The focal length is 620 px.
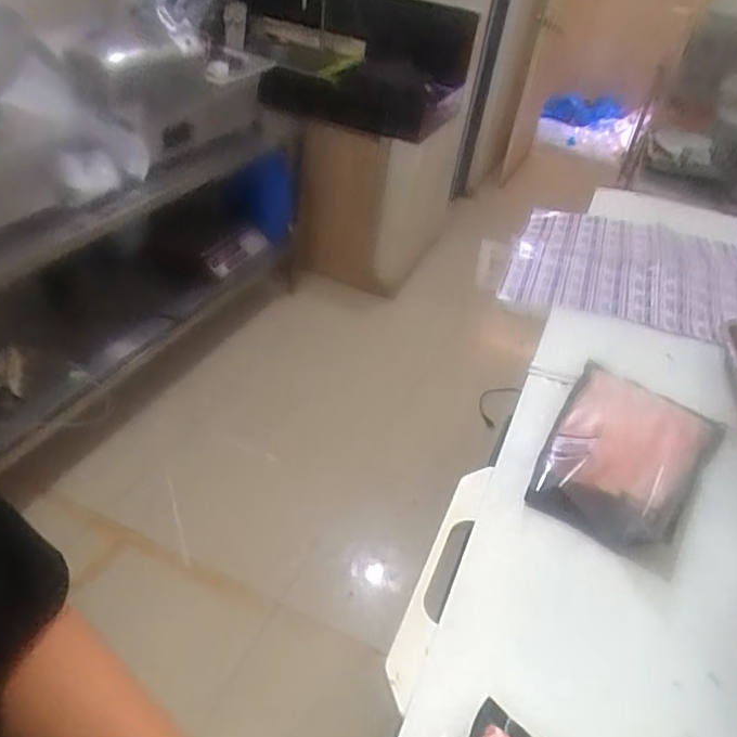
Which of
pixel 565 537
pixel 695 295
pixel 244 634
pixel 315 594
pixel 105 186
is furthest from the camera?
pixel 315 594

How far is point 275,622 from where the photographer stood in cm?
155.8

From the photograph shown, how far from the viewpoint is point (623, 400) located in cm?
79.4

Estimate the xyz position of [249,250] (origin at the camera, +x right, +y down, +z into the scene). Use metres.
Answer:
(-0.467, -0.462, 2.425)

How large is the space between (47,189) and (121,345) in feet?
1.841

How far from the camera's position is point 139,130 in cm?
176.1

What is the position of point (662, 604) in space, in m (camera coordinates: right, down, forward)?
(0.296, 0.237, 0.617)

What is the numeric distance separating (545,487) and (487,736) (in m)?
0.278

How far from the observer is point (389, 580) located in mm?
1963

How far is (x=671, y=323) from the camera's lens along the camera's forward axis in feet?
3.445

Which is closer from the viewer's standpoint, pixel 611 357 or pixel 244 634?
pixel 611 357

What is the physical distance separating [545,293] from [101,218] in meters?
1.205

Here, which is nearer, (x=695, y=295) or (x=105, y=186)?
(x=695, y=295)

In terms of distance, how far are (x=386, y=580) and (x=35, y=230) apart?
1431 millimetres

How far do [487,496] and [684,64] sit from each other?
2419 millimetres

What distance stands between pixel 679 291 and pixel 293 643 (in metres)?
1.169

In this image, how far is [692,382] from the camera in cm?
102.3

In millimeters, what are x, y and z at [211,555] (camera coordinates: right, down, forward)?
(-593, 709, 2327)

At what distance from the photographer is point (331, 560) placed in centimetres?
216.7

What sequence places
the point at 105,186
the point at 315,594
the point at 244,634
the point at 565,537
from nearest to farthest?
the point at 565,537
the point at 244,634
the point at 105,186
the point at 315,594

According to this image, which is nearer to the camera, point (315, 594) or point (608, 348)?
point (608, 348)

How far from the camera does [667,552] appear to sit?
64.1 cm

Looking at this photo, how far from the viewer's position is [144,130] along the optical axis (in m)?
1.759
